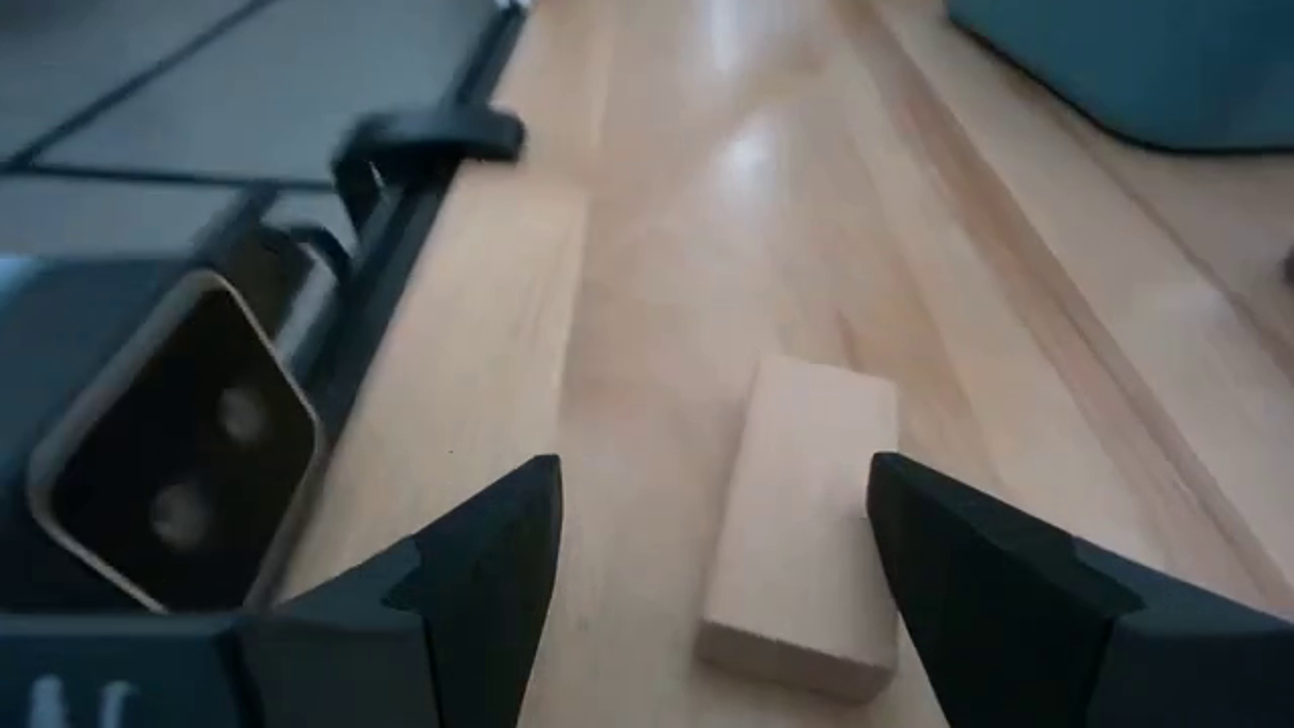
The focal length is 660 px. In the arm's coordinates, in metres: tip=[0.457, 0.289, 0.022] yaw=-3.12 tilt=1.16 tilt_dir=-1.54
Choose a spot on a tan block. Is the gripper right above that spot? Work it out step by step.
Tan block: pixel (807, 514)
Where the gripper would land: (711, 510)
Gap right in the picture ≈ 0.017 m
Gap up in the picture ≈ -0.001 m
Picture right, in the arm's axes = (cos(yaw), sin(yaw)) = (cos(-3.12), sin(-3.12)) = (-1.000, -0.022)
Picture up, in the arm's axes = (-sin(yaw), cos(yaw)) = (0.022, -1.000)
Move = gap right × picture right + gap up × picture up = 0.017 × (-1.000, -0.022) + (-0.001) × (0.022, -1.000) = (-0.017, 0.001) m
Goal = tip + move = (0.457, 0.289) + (-0.017, 0.001) = (0.440, 0.290) m
Length of the move = √((-0.017)² + 0.001²) = 0.017 m
Lined up (within 0.02 m)? 0.017 < 0.02, so yes
